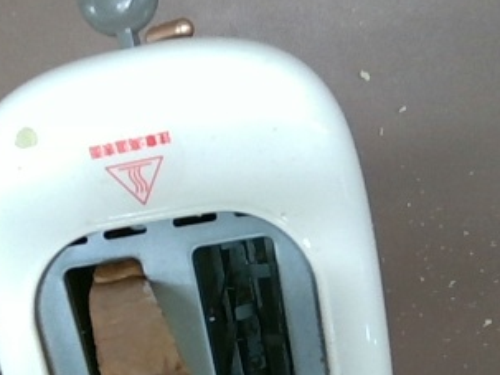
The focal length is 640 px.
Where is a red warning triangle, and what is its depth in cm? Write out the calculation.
Position in the image: (137, 175)
Endpoints: (124, 188), (152, 157)
Span in pixels = √((152 − 124)² + (188 − 157)²) = 42 px
Real span ≈ 1.2 cm
Distance from the camera = focal length × real span ÷ span in pixels = 640 × 1.2 ÷ 42 = 18.3 cm
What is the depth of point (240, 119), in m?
0.184
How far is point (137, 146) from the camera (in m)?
0.186
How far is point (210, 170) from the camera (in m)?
0.188
